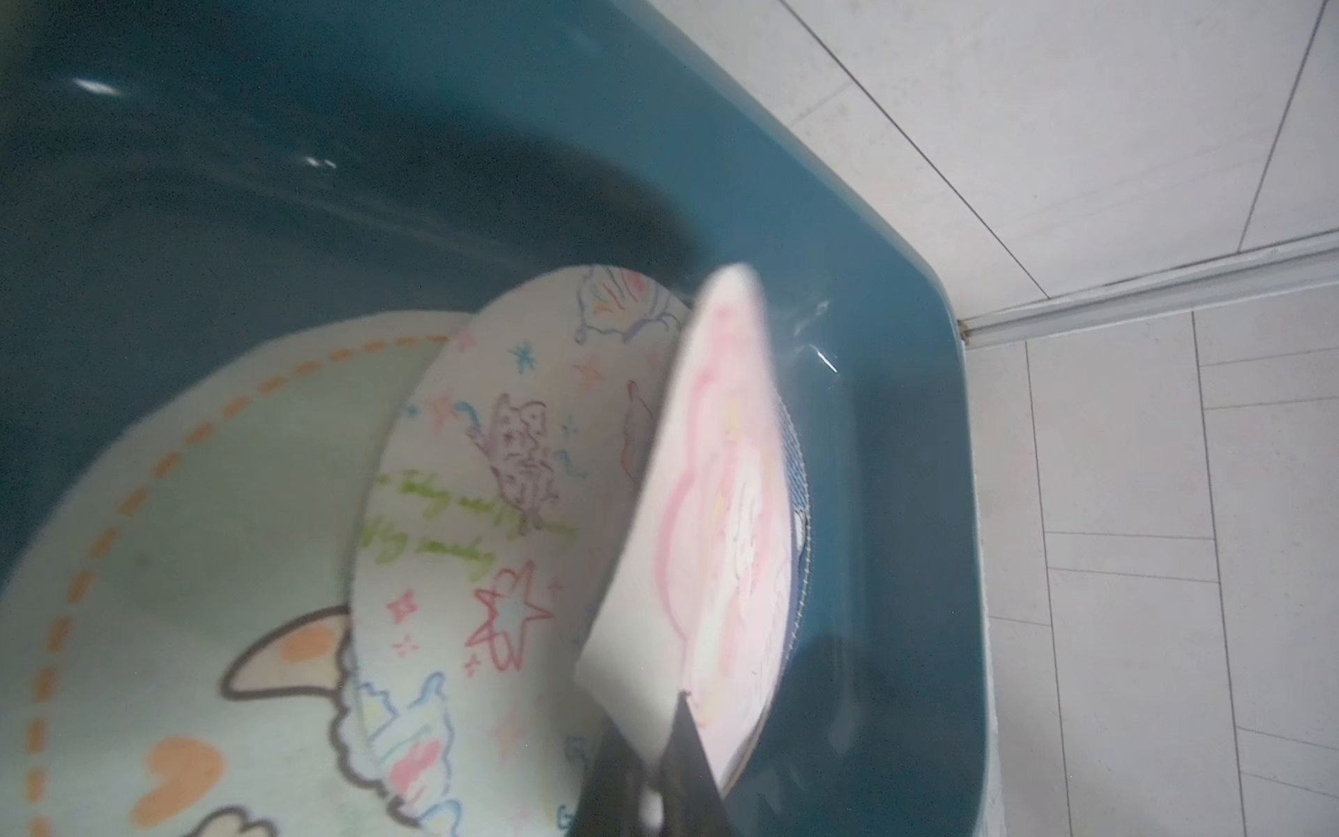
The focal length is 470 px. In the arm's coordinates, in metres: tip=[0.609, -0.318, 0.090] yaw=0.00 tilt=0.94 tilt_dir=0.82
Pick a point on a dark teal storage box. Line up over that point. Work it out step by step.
Dark teal storage box: pixel (870, 291)
Spot straight below the gripper: (518, 640)
Gap right in the picture ≈ 0.147 m
Gap up in the picture ≈ 0.130 m
Picture right, in the arm's axes = (cos(yaw), sin(yaw)) = (cos(0.00), sin(0.00)) = (1.000, 0.000)
Picture up, in the arm's axes = (-sin(yaw), cos(yaw)) = (0.000, 1.000)
Move = gap right × picture right + gap up × picture up = 0.147 × (1.000, 0.000) + 0.130 × (0.000, 1.000) = (0.147, 0.130) m
Goal = tip + move = (0.609, -0.318) + (0.147, 0.130) = (0.756, -0.188) m
Length of the move = √(0.147² + 0.130²) = 0.196 m
Lined up before the move (within 0.02 m)? 0.196 ≥ 0.02, so no
